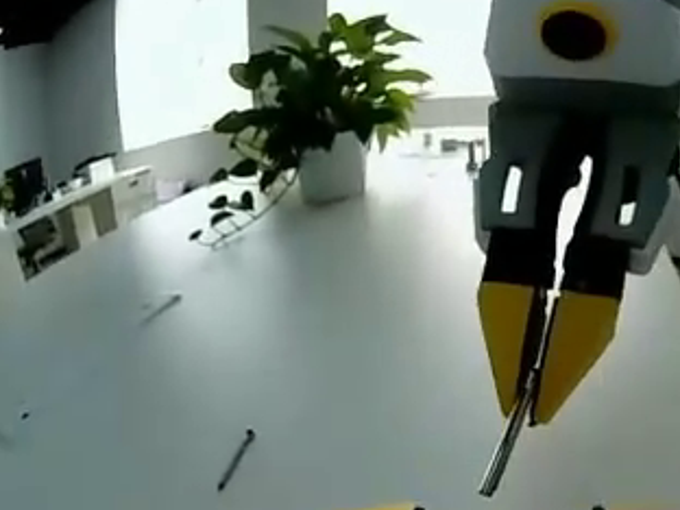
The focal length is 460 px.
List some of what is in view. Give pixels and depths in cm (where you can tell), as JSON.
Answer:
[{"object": "thin cotter pin", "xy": [508, 441]}, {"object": "potted plant", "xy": [330, 103], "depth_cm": 80.6}]

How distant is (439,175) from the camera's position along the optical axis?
3.221 ft

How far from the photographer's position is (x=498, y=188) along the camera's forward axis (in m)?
0.171

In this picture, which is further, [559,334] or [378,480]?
[378,480]

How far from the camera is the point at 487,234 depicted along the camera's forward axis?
0.554 ft

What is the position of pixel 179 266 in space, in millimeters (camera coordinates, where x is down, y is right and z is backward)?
(12, -249, -681)

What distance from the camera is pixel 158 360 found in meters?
0.422

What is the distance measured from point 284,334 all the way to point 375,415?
0.153 m

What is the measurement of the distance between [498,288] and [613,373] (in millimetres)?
191

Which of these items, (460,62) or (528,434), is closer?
(528,434)

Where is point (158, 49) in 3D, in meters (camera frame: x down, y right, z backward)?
(-1.722, -1.685, -3.478)

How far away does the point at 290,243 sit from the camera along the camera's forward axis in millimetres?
683

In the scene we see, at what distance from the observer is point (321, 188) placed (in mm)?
862

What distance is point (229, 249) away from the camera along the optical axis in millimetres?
711

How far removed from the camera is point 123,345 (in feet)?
1.547

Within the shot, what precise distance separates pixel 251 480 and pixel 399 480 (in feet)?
0.304

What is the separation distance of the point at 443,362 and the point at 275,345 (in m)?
0.154

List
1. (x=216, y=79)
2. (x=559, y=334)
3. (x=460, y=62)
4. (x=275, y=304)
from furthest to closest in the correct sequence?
(x=216, y=79) > (x=460, y=62) > (x=275, y=304) > (x=559, y=334)
